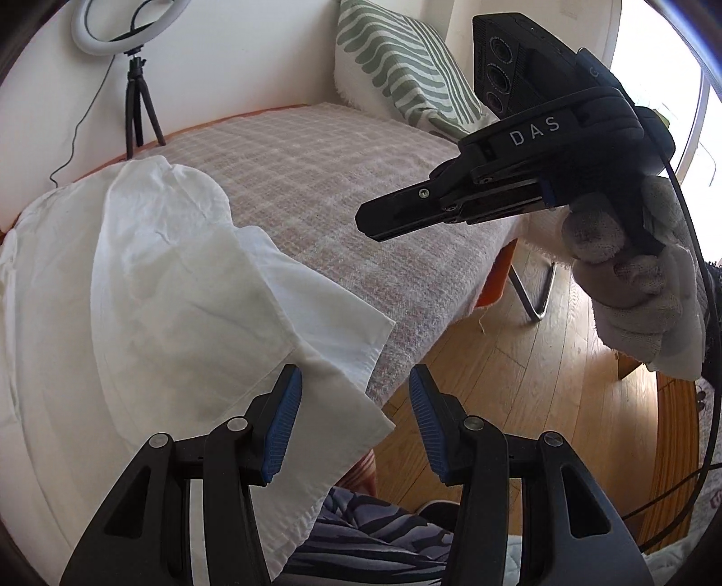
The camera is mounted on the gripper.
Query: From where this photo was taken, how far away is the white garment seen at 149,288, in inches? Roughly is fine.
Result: 6 in
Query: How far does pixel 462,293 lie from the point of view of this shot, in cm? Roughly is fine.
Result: 21 cm
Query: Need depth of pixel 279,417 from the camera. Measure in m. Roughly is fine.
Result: 0.08 m
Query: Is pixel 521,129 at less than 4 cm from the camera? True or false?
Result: False
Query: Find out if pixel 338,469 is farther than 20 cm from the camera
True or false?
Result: False
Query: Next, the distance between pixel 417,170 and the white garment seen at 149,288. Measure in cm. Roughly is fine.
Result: 35 cm
